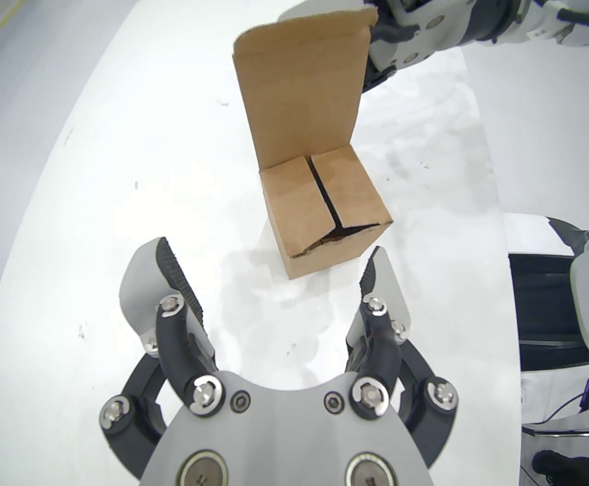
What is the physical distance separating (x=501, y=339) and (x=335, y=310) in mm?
180

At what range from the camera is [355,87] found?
136 mm

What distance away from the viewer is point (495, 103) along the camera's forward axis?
108.4 cm

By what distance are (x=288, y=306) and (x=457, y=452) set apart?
21.4cm

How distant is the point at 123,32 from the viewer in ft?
1.129

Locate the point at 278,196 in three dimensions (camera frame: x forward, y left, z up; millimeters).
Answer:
(167, 6, 40)

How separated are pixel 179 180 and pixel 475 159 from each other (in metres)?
0.380

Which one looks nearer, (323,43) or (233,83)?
(323,43)

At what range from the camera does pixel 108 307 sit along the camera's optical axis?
8.85 inches

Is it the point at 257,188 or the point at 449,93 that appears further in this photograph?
the point at 449,93

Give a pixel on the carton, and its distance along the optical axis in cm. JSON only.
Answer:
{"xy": [321, 216], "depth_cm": 15.6}

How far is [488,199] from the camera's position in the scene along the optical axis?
0.849ft

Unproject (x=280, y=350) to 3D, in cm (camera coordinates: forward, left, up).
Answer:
(21.4, 0.6, -10.0)

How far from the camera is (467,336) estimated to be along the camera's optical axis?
217 mm

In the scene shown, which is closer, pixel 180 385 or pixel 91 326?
pixel 180 385

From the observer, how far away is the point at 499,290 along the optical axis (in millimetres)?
229

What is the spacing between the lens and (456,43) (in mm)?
143

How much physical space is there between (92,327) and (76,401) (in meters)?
0.073
